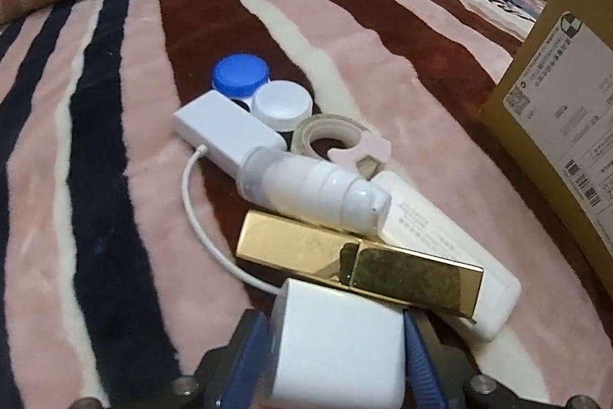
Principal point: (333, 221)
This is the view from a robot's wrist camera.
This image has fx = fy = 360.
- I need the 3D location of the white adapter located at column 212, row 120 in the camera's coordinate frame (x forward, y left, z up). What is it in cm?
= (15.5, 5.8, 5.0)
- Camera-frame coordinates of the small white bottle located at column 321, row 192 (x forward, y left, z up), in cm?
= (12.6, 0.5, 1.2)
